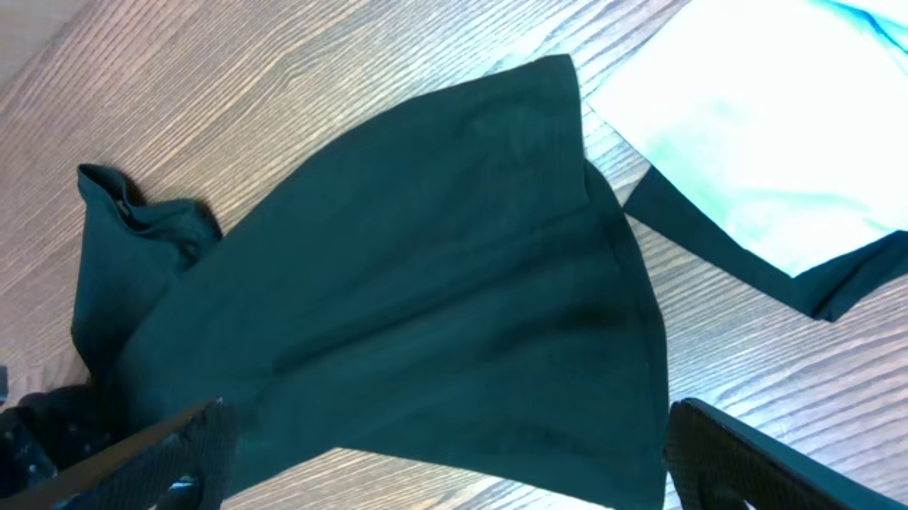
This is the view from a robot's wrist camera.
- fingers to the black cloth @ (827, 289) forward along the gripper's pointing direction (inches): 7.3
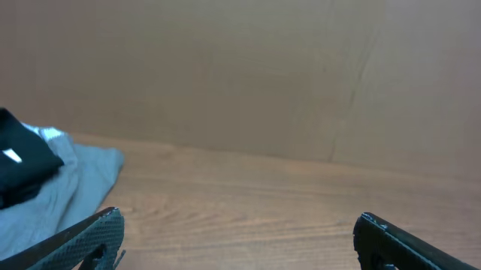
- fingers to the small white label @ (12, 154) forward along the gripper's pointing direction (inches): 8.3
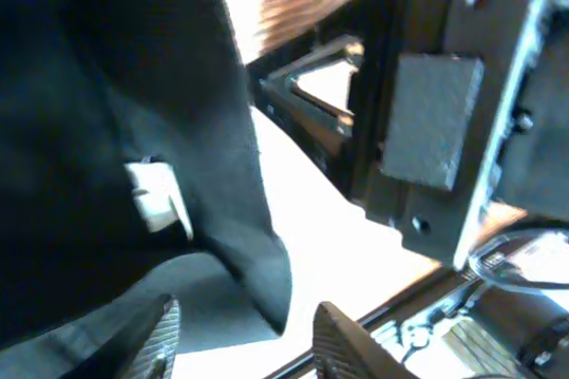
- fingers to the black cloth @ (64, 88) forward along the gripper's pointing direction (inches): 2.9
